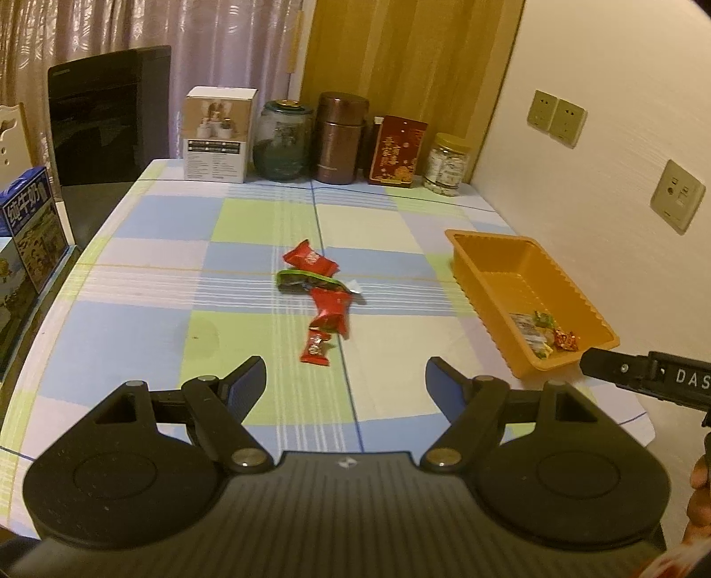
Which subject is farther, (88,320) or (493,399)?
(88,320)

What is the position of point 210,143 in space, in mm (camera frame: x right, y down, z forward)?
(-266, -271, 576)

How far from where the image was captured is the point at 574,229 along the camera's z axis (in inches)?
21.00

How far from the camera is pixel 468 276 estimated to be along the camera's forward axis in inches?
18.13

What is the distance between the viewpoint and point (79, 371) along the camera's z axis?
0.27m

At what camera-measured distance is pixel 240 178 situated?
63.8cm

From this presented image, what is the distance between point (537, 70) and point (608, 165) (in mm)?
316

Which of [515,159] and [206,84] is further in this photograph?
[206,84]

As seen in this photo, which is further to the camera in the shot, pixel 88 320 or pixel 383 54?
pixel 383 54

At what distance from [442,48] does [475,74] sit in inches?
4.54

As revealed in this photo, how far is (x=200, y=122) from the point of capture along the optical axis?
545mm

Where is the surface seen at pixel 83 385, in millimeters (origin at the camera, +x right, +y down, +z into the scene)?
(-275, 109, 255)

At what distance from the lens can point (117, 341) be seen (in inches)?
12.20

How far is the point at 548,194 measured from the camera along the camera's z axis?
0.60 m

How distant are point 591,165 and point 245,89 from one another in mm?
701

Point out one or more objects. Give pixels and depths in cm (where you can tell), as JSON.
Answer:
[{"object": "red tin", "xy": [398, 149], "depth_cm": 69.4}, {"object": "yellow-lidded jar", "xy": [449, 165], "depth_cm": 73.1}, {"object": "red packet", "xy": [310, 260], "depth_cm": 45.4}, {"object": "white box", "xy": [220, 134], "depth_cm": 56.8}, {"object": "orange tray", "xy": [471, 242], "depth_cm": 51.2}, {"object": "glass jar", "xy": [282, 140]}]

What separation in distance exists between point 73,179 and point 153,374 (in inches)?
32.47

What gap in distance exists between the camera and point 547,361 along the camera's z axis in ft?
1.04
